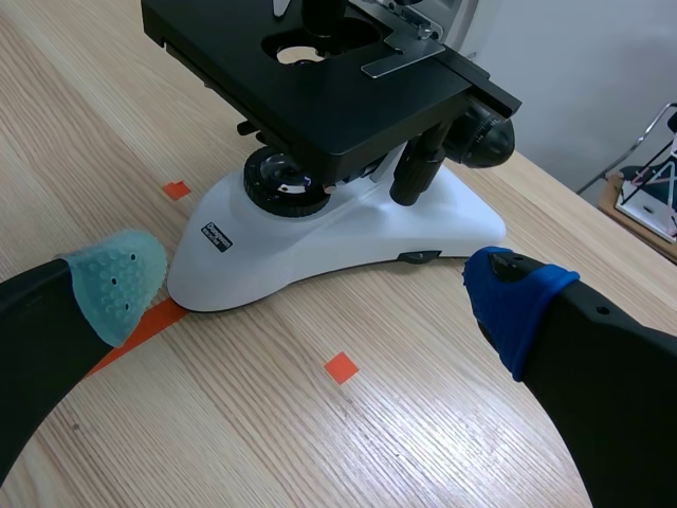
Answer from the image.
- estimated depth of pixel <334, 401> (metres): 0.295
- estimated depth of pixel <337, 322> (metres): 0.333
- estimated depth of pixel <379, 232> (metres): 0.332
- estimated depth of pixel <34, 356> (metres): 0.080
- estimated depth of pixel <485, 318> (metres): 0.109
